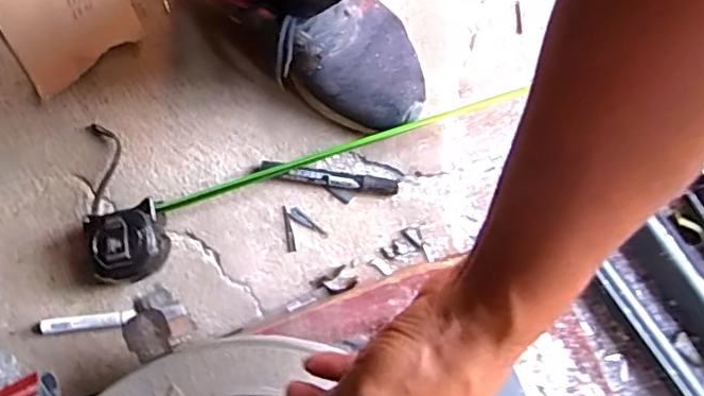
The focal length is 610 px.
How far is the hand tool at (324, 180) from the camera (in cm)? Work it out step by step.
Edges: (252, 169), (398, 189)
Actual size across the view ≈ 13.6 cm
Size in the image = √((398 − 252)² + (189 − 169)²) = 147 px
Distance from the camera = focal length × actual size / size in the image = 610 × 13.6 / 147 = 56.4 cm
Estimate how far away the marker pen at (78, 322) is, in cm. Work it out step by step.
Edges: (32, 329), (134, 317)
Actual size across the view ≈ 9.3 cm
Size in the image = √((134 − 32)² + (329 − 317)²) = 103 px
Distance from the camera = focal length × actual size / size in the image = 610 × 9.3 / 103 = 55.1 cm
